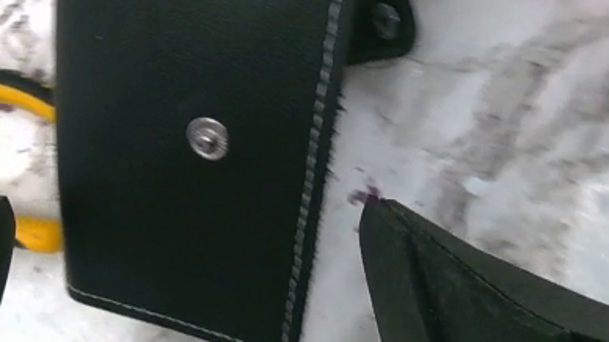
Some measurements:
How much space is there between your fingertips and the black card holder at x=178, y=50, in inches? 1.7 in.
